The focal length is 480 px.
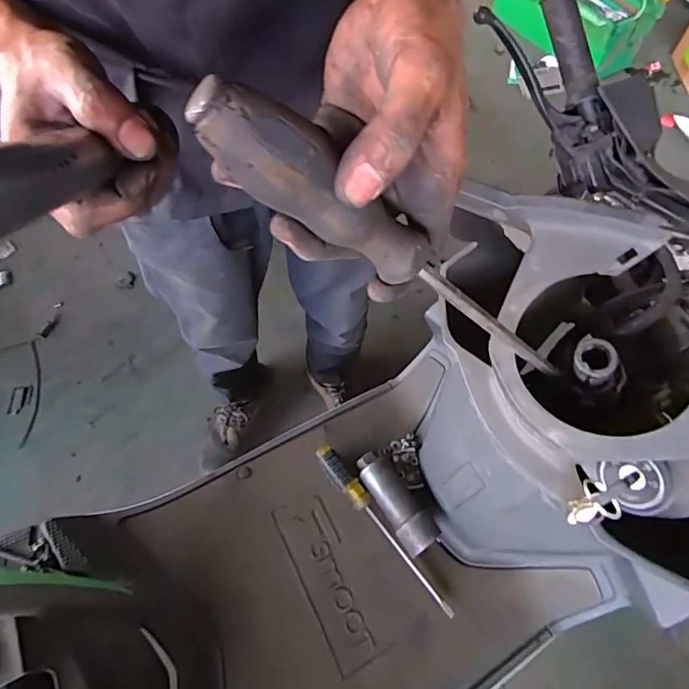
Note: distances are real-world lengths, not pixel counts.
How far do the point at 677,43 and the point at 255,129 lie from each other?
212.7cm

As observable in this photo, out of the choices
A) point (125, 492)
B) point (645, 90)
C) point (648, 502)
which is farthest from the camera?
point (125, 492)

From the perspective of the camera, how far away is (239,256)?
1.896ft

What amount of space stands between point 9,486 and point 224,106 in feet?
4.03

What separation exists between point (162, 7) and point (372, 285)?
0.563 ft

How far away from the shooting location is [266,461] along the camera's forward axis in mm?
762

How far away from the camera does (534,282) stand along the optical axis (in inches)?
12.51

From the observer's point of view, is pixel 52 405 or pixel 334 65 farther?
pixel 52 405

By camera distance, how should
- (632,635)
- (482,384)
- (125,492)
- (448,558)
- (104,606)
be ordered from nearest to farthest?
(482,384) → (104,606) → (448,558) → (632,635) → (125,492)

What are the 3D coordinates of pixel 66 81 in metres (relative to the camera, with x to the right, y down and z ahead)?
(-0.133, -0.126, 0.218)

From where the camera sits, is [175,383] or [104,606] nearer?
[104,606]

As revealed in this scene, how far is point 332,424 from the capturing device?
806mm

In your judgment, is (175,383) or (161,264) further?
(175,383)

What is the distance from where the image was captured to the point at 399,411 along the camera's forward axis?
0.83m

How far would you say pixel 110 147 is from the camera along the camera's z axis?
230 millimetres

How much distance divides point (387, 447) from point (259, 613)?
28.6 centimetres

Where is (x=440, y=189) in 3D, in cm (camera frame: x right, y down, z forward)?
(4.6, -7.4, 22.2)

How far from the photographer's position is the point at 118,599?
0.60 metres

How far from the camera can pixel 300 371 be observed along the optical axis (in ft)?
3.87

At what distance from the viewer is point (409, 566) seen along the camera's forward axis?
705 mm

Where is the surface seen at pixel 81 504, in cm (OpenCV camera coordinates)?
(-57.3, 34.3, 109.3)

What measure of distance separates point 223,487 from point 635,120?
0.70m

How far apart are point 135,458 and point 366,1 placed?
3.740 ft
